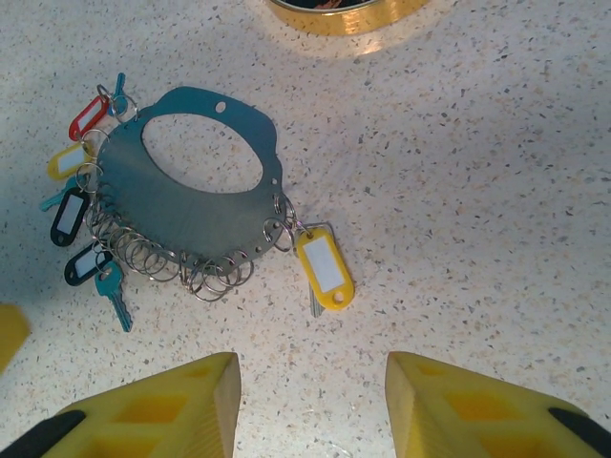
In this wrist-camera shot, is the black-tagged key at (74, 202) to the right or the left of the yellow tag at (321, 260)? Left
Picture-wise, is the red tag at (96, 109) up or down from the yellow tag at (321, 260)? Up
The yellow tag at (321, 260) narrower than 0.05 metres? Yes
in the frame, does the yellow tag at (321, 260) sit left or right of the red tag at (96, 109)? Right
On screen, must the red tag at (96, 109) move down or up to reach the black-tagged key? Down
